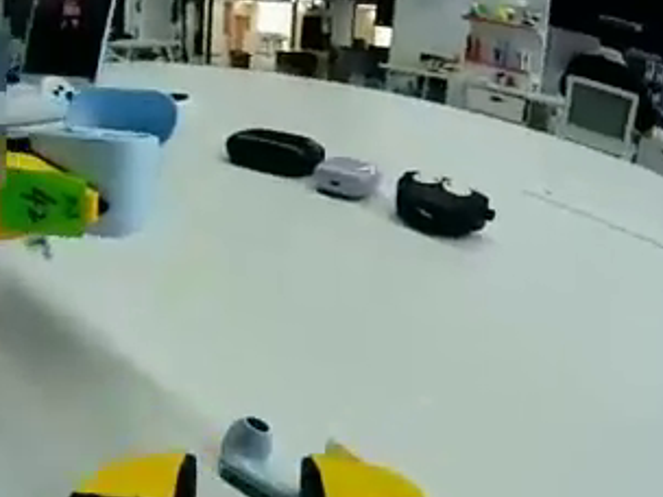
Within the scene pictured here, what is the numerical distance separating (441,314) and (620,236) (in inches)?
10.67

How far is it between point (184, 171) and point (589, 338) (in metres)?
0.327

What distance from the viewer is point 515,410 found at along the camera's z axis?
16.5 cm

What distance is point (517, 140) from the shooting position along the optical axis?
73.9 cm

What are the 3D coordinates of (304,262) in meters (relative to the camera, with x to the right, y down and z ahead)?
(-0.015, 0.008, 0.252)

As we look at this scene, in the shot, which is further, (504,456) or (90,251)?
(90,251)

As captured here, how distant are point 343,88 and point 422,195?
79.8 cm

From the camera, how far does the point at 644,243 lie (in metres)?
0.372

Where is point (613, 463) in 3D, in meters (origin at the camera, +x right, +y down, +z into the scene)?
(0.113, 0.081, 0.140)

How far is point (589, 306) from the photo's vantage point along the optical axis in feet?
0.813

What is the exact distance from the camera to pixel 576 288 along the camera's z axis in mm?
266

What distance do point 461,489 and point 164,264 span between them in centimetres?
17.7

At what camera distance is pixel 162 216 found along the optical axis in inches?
11.12

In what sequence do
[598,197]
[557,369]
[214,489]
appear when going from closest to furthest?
[214,489] < [557,369] < [598,197]

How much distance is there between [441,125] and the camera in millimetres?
741

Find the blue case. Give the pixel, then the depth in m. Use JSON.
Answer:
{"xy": [114, 162], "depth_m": 0.121}

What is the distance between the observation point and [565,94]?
224.6 centimetres

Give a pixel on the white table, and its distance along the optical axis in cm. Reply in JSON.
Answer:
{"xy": [622, 384], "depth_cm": 18.4}

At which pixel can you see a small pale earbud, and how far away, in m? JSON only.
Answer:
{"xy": [254, 450], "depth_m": 0.125}

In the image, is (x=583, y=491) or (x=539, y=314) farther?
(x=539, y=314)
